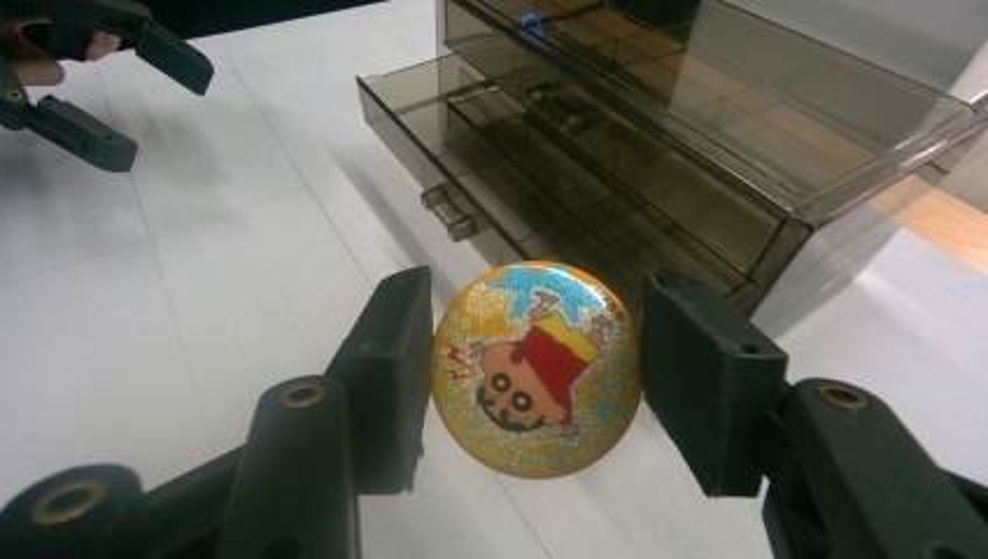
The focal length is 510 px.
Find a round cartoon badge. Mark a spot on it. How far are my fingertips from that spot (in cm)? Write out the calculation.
Where the fingertips would meet: pixel (533, 308), depth ~ 11.2 cm
Round cartoon badge: pixel (537, 387), depth ~ 8.4 cm
Ahead = object depth - fingertip depth = 8.4 - 11.2 = -2.8 cm
Right of the fingertips ~ -0.2 cm
Down from the fingertips ~ 1.1 cm
Straight-line distance = sqrt(ahead**2 + right**2 + down**2) = sqrt((-2.8)**2 + (-0.2)**2 + 1.1**2) = 3.0 cm
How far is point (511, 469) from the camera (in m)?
0.085
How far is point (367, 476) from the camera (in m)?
0.073
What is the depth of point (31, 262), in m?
0.268
